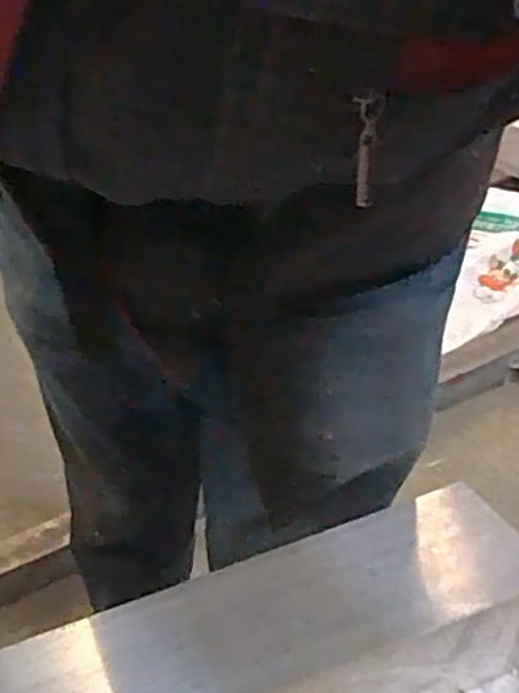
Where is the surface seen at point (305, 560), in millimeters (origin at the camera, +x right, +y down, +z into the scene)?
(32, 148, 506)

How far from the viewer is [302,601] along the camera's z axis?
47.6cm

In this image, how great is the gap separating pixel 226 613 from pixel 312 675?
0.218ft

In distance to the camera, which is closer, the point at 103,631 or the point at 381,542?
the point at 103,631

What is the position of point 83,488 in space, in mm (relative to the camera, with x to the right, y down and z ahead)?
(-182, 146, 743)

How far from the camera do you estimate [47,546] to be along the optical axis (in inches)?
48.63

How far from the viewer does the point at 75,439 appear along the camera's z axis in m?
0.71

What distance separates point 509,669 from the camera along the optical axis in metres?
0.54

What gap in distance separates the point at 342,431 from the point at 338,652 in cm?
14.7

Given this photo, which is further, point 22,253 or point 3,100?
point 22,253

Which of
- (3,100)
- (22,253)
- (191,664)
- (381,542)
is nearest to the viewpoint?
(3,100)

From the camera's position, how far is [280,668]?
42.6cm

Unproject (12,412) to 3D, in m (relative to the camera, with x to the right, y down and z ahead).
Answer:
(-0.570, 0.148, 1.661)

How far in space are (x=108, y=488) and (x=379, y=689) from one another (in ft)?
1.10

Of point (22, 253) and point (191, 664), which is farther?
point (22, 253)

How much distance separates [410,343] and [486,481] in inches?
43.68

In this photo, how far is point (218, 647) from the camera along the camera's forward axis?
43.8cm

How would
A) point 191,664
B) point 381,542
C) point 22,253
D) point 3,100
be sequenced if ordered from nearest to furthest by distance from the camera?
point 3,100, point 191,664, point 381,542, point 22,253

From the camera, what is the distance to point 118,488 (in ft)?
2.31

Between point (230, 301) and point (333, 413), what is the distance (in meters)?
0.11

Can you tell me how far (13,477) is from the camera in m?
1.55

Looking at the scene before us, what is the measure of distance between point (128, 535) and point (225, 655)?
32.6 centimetres

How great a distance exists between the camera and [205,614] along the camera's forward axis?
460 mm
